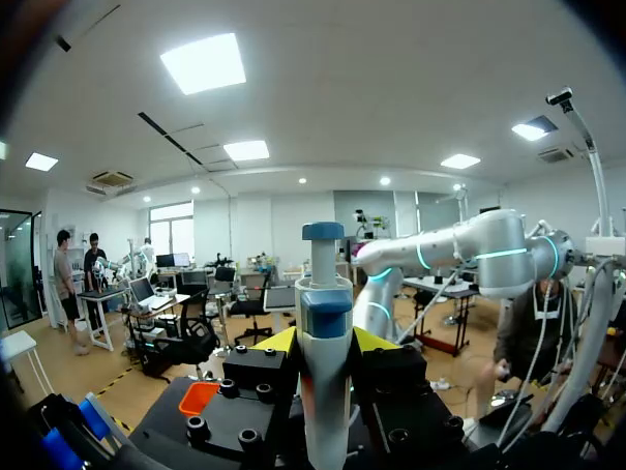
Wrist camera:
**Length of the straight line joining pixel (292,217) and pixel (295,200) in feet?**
roughly 1.4 feet

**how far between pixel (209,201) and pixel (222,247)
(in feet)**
It comes to 4.0 feet.

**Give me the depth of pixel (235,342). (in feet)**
Depth: 8.1 feet.

